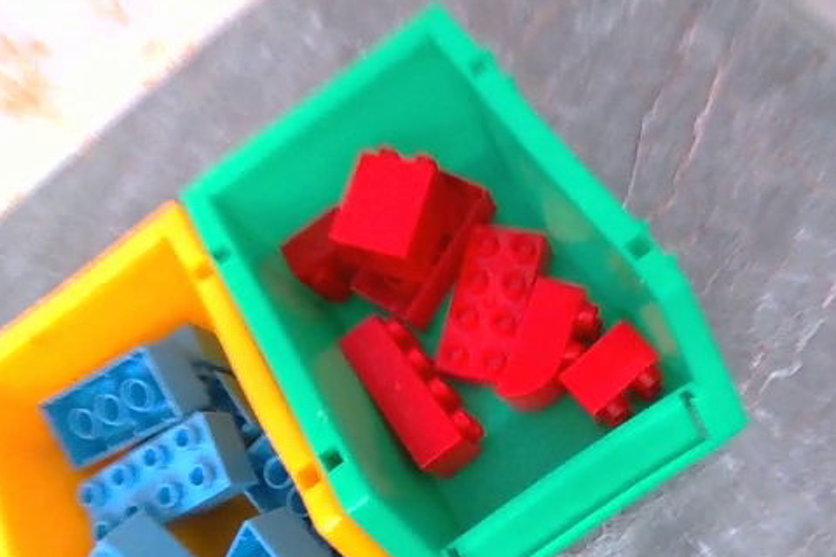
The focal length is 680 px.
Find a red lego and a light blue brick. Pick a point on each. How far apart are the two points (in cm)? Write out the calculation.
Red lego: at (421, 409), depth: about 25.3 cm
Light blue brick: at (192, 467), depth: about 25.5 cm
Offset across the image: about 8.9 cm
Depth offset = 25.5 - 25.3 = 0.2 cm
Straight-line distance = sqrt(offset across the image^2 + depth offset^2) = sqrt(8.9^2 + 0.2^2) = 8.9 cm
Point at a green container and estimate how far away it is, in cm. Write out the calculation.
Position in the image: (599, 475)
Opposite edges: (304, 103), (607, 516)
Apparent size = sqrt((607 - 304)^2 + (516 - 103)^2) = 512 px
True size: about 18.3 cm
Distance = focal length * true size / apparent size = 680 * 18.3 / 512 = 24.3 cm
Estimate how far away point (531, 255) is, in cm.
27.1
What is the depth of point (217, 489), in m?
0.254
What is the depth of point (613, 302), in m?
0.262
